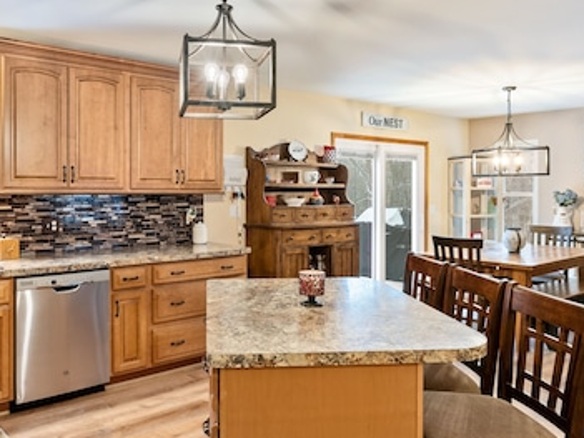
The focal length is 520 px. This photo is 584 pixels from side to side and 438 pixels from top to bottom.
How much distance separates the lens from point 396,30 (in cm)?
342

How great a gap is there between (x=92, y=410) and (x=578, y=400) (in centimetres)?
266

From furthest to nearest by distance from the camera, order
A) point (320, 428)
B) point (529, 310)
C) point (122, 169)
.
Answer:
point (122, 169), point (529, 310), point (320, 428)

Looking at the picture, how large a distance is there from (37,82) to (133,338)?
1.87 metres

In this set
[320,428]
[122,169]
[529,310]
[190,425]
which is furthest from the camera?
[122,169]

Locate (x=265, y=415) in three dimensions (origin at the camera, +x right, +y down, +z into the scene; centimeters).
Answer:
(-8, 54, 148)

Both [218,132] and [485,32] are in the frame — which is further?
[218,132]

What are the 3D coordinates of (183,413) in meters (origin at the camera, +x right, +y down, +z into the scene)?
(-0.67, 1.18, 3.18)

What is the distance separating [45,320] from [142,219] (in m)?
1.30

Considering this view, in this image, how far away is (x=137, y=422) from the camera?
3.06m

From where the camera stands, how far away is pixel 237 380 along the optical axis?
4.79 ft

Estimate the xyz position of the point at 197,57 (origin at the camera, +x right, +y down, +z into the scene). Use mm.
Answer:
(-371, -627, 1968)

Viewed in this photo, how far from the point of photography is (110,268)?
3.42 metres

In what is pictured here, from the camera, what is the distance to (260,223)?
4.70m

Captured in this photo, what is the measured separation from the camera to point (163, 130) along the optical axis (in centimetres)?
398

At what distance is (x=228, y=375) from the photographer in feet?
4.79

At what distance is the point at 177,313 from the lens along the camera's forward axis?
12.6ft

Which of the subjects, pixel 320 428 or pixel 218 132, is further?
pixel 218 132

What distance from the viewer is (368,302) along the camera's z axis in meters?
2.09

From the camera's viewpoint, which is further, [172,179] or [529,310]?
[172,179]

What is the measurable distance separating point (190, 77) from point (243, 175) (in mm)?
2876

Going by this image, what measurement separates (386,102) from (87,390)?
14.2ft

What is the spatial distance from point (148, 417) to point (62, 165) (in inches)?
68.7
